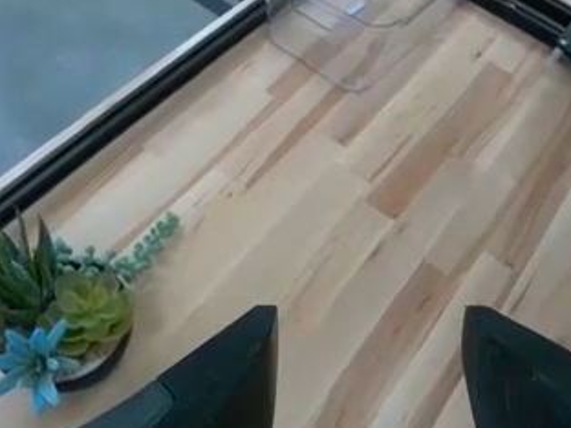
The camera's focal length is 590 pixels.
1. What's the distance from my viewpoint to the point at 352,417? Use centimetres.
Roughly 48.4 centimeters.
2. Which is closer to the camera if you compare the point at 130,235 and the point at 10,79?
The point at 130,235, by the look of it.
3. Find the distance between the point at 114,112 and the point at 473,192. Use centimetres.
approx 38.3 centimeters
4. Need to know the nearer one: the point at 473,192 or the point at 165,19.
Looks like the point at 473,192.
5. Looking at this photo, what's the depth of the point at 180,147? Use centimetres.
Somewhere near 61.4 centimeters.
